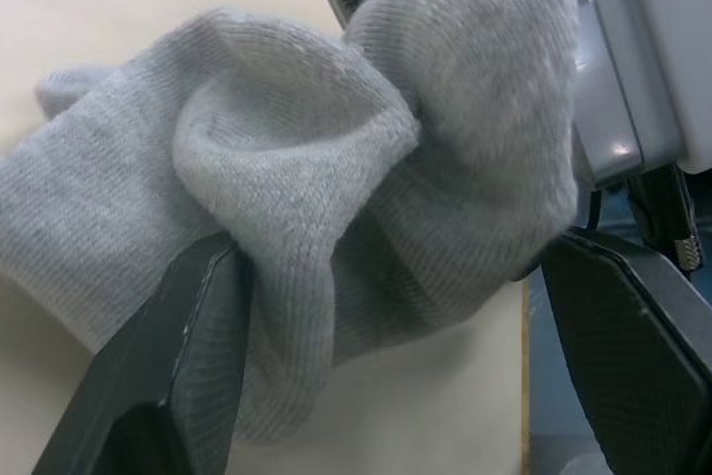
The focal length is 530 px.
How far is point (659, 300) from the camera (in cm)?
6.6
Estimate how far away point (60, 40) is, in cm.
15.8
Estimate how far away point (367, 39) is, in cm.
8.8
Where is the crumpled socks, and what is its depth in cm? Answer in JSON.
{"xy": [300, 198], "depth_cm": 7.8}
